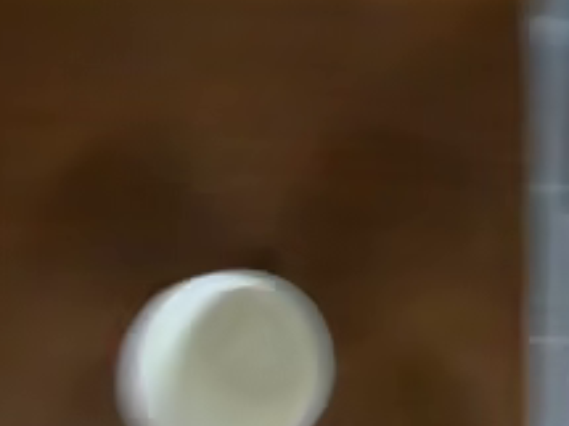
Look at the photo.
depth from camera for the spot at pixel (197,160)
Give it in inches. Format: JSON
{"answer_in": 17.3}
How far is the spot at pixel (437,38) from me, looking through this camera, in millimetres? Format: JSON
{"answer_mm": 426}
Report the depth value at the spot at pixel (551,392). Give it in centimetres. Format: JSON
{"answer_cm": 40.7}
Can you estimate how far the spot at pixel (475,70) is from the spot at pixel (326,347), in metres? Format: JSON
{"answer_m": 0.156}
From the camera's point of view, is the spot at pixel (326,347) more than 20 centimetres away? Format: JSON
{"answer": true}
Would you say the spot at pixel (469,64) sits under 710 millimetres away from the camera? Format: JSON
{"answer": true}
